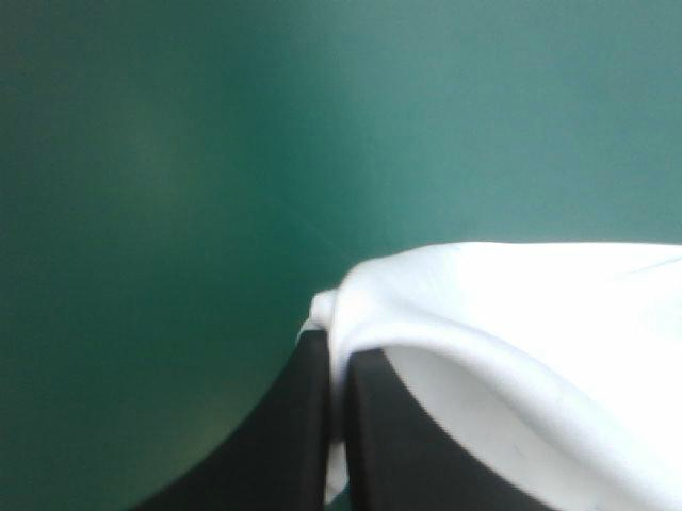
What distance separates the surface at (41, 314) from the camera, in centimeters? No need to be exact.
27

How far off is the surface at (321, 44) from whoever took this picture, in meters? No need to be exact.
0.27

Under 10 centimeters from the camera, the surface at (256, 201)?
No.

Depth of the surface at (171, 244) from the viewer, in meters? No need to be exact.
0.26

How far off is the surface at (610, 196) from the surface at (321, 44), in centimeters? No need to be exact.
15

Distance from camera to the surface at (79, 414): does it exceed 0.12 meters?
Yes.

